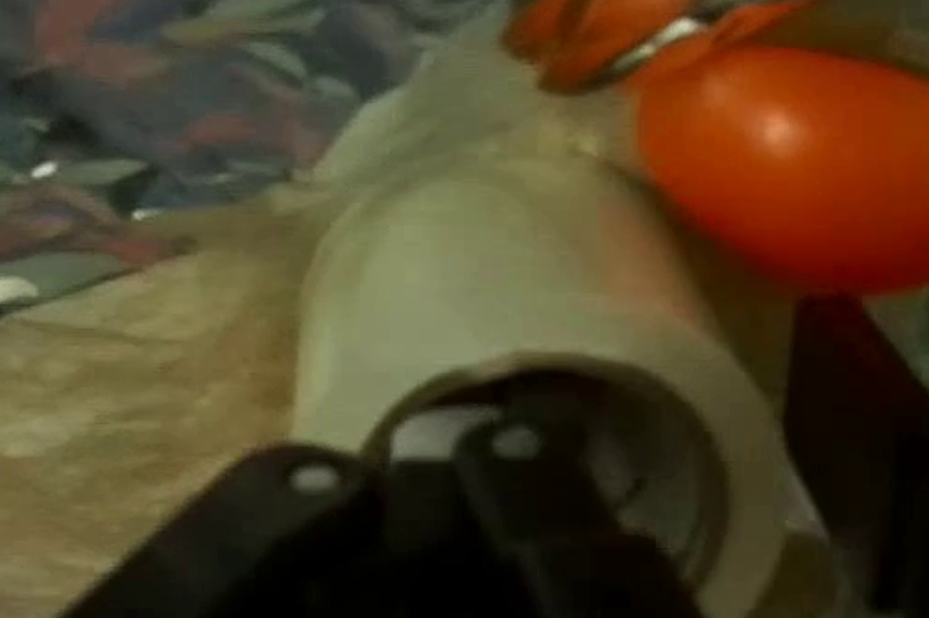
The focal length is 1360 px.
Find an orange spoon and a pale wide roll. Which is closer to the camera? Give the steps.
Orange spoon: at (817, 154), depth ≈ 17.7 cm
Pale wide roll: at (497, 283), depth ≈ 15.7 cm
Compare the depths: 15.7 < 17.7
Closer to the camera: pale wide roll
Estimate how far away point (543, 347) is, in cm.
14.8
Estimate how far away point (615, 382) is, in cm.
15.9
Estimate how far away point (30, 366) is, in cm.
19.3
